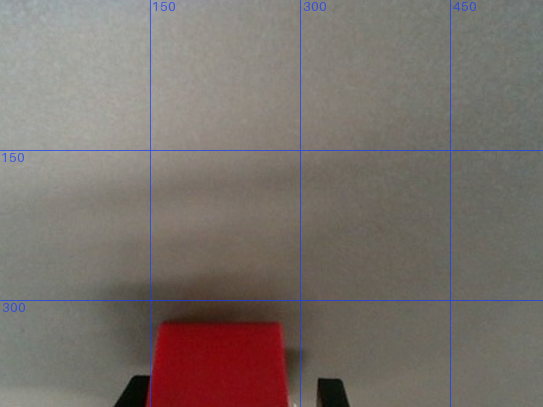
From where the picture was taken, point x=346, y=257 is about 5.5 inches away.
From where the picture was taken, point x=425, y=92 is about 4.7 inches away.
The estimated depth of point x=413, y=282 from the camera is 5.7 inches.
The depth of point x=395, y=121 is 4.8 inches.
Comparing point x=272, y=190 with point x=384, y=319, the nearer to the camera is point x=272, y=190.
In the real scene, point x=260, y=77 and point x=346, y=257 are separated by 2.1 inches, point to point.
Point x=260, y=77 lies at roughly 4.5 inches from the camera.
